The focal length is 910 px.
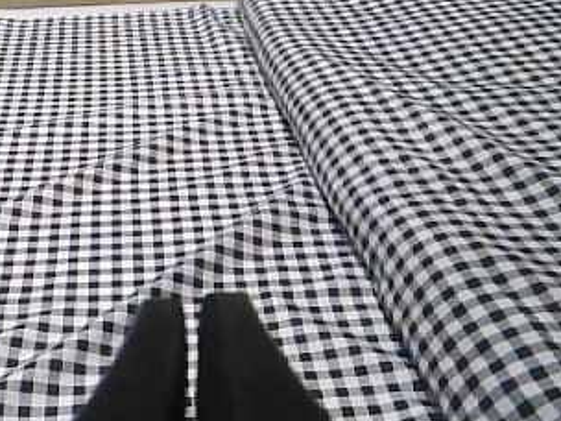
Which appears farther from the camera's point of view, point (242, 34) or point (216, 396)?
point (242, 34)

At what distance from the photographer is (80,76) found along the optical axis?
48.80 inches

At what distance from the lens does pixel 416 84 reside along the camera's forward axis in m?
1.059

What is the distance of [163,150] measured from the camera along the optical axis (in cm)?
106.4

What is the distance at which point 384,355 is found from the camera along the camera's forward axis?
30.72 inches

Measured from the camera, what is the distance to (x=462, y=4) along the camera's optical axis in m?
1.248

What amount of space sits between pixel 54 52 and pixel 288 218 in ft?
1.828

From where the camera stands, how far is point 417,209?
32.62 inches

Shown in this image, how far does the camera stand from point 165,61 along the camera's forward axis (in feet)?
4.221

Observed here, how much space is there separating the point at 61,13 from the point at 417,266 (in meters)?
0.899

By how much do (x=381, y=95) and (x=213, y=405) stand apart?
3.088 feet

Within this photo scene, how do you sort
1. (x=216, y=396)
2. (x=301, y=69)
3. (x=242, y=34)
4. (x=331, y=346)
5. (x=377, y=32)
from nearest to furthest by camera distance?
1. (x=216, y=396)
2. (x=331, y=346)
3. (x=301, y=69)
4. (x=377, y=32)
5. (x=242, y=34)

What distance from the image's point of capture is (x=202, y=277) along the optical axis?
0.859 m

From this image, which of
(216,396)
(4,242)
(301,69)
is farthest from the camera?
(301,69)

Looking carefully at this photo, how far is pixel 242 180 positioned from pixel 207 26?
472mm

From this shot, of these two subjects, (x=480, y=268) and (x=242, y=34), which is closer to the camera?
(x=480, y=268)

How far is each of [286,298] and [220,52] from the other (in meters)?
0.571

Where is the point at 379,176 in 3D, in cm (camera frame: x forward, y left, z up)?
(89.0, -9.4, 3.3)

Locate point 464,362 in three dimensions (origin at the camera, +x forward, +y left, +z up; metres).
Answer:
(0.692, -0.131, -0.109)

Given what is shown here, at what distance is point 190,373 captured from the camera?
1.754 feet

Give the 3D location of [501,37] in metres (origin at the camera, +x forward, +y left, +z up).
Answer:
(1.149, -0.272, 0.215)

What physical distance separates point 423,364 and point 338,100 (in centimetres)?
37.7

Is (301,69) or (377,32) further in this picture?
(377,32)
